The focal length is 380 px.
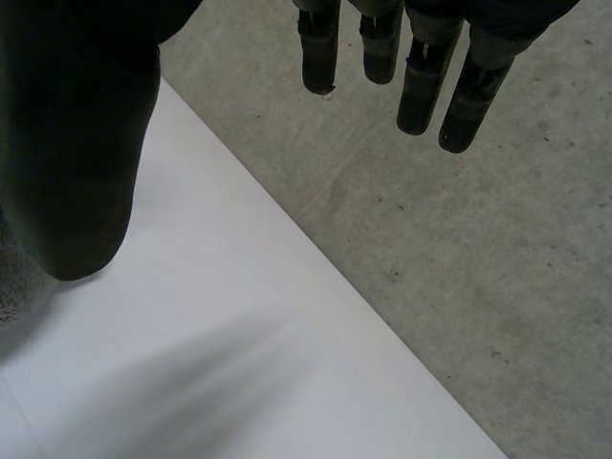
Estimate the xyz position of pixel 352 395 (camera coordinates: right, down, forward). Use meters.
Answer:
(0.062, 0.209, 0.465)

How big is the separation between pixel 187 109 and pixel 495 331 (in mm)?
760

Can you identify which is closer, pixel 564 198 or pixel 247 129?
pixel 564 198

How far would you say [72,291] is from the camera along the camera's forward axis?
0.34m

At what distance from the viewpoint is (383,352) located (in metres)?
0.60

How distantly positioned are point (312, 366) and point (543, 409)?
40.0 centimetres

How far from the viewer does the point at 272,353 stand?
0.43m

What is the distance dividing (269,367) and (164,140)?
45.6 cm

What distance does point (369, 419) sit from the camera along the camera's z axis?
0.45 meters

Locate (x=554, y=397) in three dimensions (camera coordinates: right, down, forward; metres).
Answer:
(0.385, 0.262, 0.571)

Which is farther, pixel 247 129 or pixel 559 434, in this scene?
pixel 247 129

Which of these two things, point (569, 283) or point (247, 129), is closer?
point (569, 283)

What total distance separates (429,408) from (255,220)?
40.9 centimetres

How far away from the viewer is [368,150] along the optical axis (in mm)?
683

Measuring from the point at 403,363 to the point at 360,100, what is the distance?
1.516ft

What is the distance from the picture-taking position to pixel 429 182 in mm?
637

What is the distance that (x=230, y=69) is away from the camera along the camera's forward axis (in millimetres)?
814

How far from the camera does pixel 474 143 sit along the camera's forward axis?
600mm

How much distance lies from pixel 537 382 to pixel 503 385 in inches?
1.95

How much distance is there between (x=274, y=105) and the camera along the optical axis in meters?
0.77

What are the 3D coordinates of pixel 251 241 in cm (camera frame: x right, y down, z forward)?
(-8.0, 2.4, 59.9)
